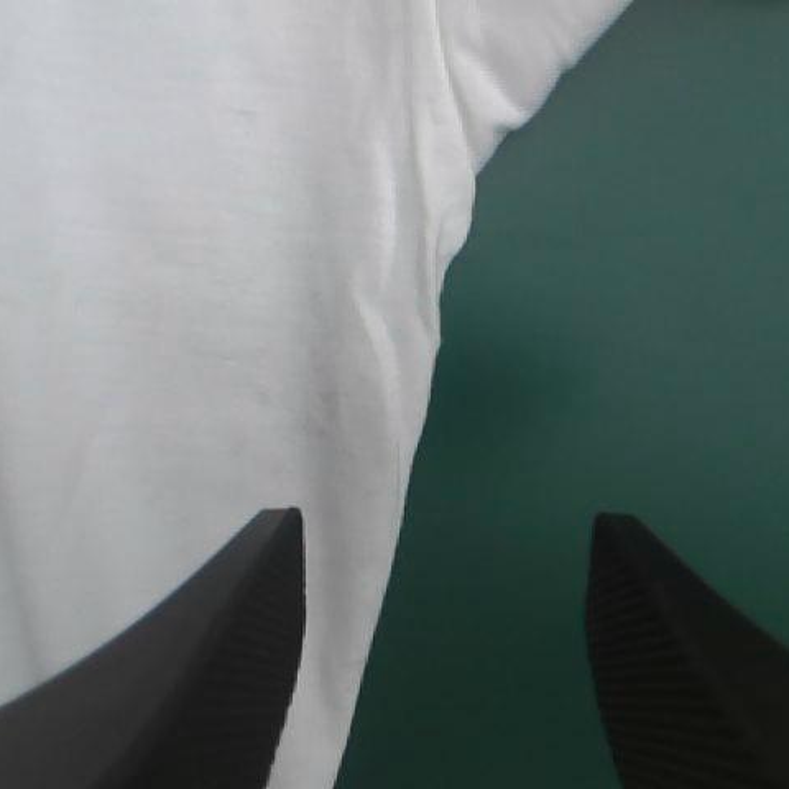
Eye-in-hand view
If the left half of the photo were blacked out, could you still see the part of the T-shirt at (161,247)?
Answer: no
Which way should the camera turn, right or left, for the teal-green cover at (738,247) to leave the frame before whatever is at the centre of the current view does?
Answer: left
